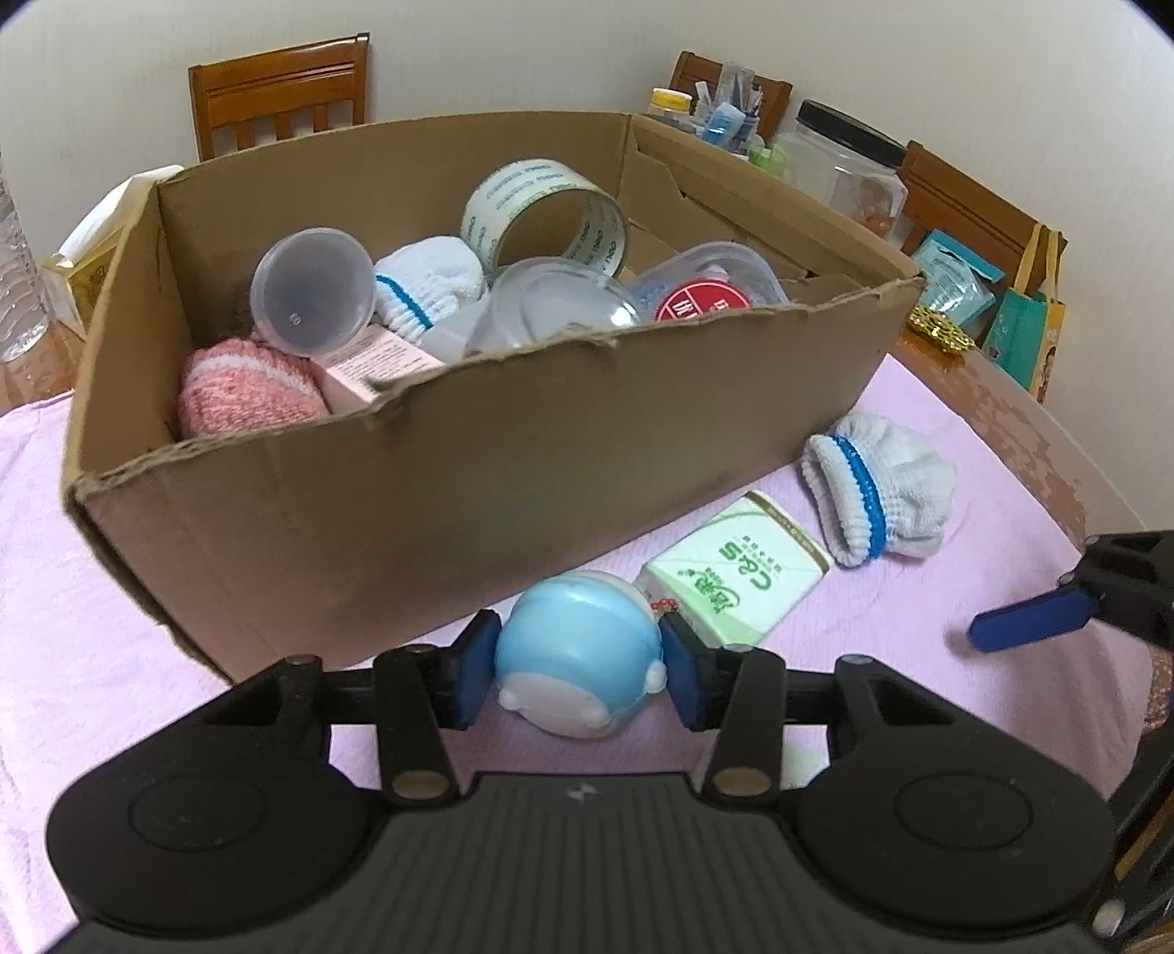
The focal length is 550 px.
[request] Moving the cardboard box at (469,470) toward the pink cloth at (147,660): is that a move to the left or to the right in this view?
[reply] Left
[request] Does the blue-and-white round toy at (579,652) come in narrower than 2.9 inches? Reply YES or NO.
[reply] YES
[request] To be placed on the cardboard box at (469,470), does the pink cloth at (147,660) have to go down or up in the frame?
[reply] Up
[request] Where the blue-and-white round toy at (579,652) is the reference, is the pink cloth at (147,660) right or left of it in the photo?
[reply] Left
[request] On screen, must the blue-and-white round toy at (579,652) move down or up to reach the cardboard box at (469,470)?
[reply] Up
